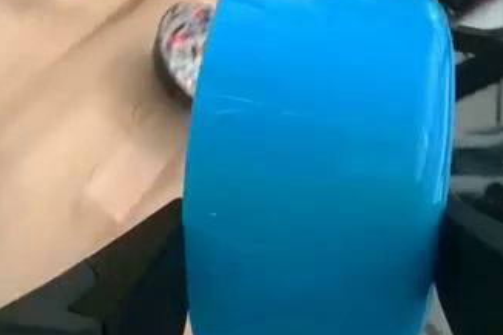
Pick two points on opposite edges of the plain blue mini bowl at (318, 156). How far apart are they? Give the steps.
Actual size ≈ 4.9 cm
Opposite edges: (187, 155), (448, 181)
Size in pixels = sqrt((448 - 187)^2 + (181 - 155)^2) = 262 px
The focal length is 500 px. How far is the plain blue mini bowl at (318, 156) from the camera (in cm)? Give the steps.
Depth = focal length * actual size / size in pixels = 500 * 4.9 / 262 = 9.4 cm
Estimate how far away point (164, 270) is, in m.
0.080
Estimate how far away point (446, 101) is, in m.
0.096
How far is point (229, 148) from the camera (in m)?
0.088
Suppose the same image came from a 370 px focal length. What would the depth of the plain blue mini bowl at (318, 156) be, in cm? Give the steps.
Depth = focal length * actual size / size in pixels = 370 * 4.9 / 262 = 6.9 cm
